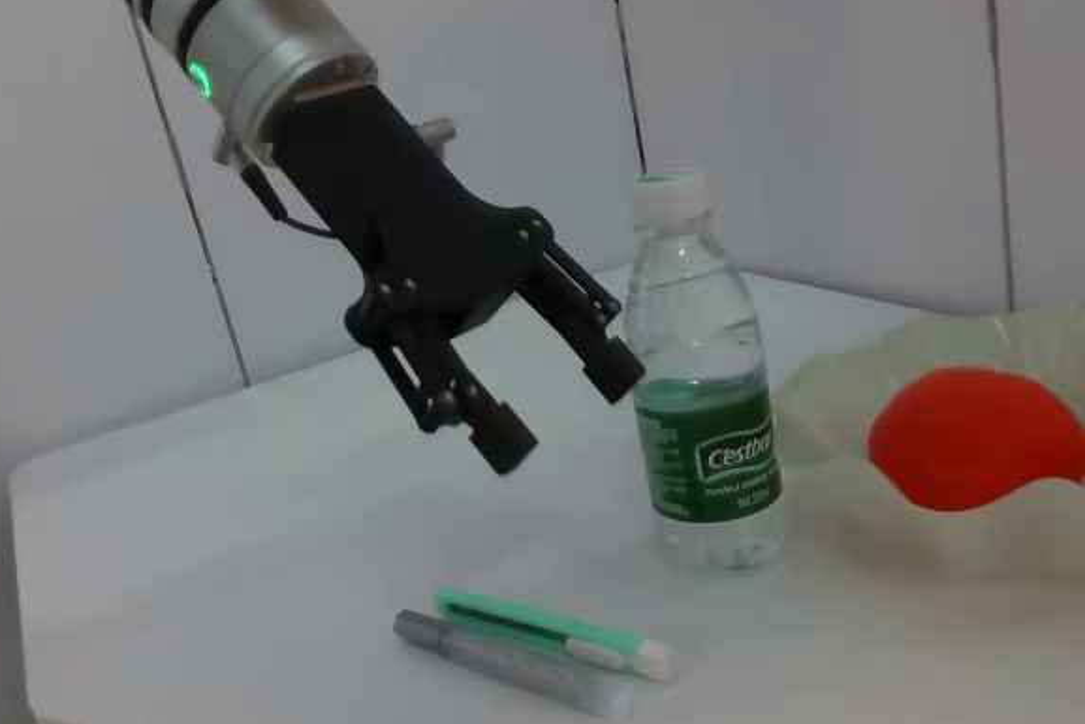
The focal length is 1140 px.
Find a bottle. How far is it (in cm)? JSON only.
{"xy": [704, 405], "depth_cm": 47.9}
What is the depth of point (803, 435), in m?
0.54
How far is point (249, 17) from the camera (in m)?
0.41
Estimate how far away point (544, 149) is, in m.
1.02
